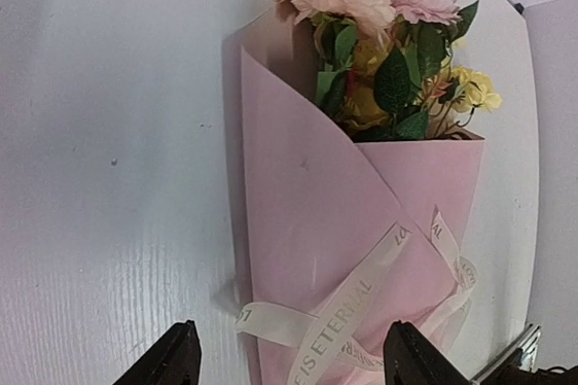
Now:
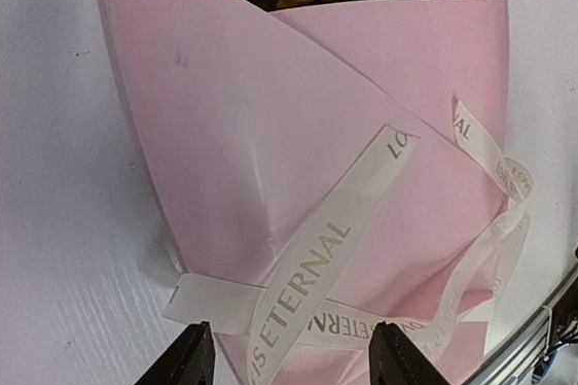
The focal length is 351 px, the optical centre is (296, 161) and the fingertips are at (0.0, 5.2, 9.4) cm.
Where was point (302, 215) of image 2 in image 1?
[346, 273]
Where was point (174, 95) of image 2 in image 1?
[293, 185]
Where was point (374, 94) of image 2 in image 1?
[394, 202]
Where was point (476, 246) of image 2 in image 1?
[433, 316]
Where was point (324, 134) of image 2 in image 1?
[366, 224]
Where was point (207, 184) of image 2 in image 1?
[295, 245]
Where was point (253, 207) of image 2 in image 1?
[317, 265]
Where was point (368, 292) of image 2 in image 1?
[366, 331]
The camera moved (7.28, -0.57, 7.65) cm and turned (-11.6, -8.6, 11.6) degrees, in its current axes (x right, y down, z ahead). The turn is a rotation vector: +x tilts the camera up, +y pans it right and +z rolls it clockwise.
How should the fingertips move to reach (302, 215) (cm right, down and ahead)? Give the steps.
Match in image 1: (346, 273)
Lens distortion: small
Without the rotation = (346, 273) rotated by (11.6, 8.6, -11.6) degrees = (413, 184)
Shift in x = 413 − 302 = 111 px
Pixels from centre = 413 − 296 = 117 px
Depth = (focal length × move right − pixels from centre × move ahead) / shift = (351 × 7.28 − 117 × 7.65) / 111 = (2555.28 − 895.05) / 111 = 1660.23 / 111 = 15.0 cm
Right of the camera = (x − centre x) × depth / focal length = (302 − 296) × 15.0 / 351 = 0.3 cm
Down from the camera = (y − centre y) × depth / focal length = (215 − 161) × 15.0 / 351 = 2.3 cm
Offset = (right, down, depth) − fingertips = (0.3, 2.3, 15.0) − (0.0, 5.2, 9.4) = (0.3, -2.9, 5.6) cm
Would closing now pinch that exact spot? no
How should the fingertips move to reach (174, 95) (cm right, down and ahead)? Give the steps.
Match in image 1: (293, 185)
Lens distortion: small
Without the rotation = (293, 185) rotated by (11.6, 8.6, -11.6) degrees = (344, 109)
Shift in x = 344 − 174 = 170 px
Pixels from centre = 344 − 296 = 48 px
Depth = (focal length × move right − pixels from centre × move ahead) / shift = (351 × 7.28 − 48 × 7.65) / 170 = (2555.28 − 367.2) / 170 = 2188.08 / 170 = 12.9 cm
Right of the camera ≈ -4.8 cm
Down from the camera ≈ -2.6 cm
Offset = (right, down, depth) − fingertips = (-4.8, -2.6, 12.9) − (0.0, 5.2, 9.4) = (-4.8, -7.8, 3.5) cm
Would closing now pinch that exact spot? no
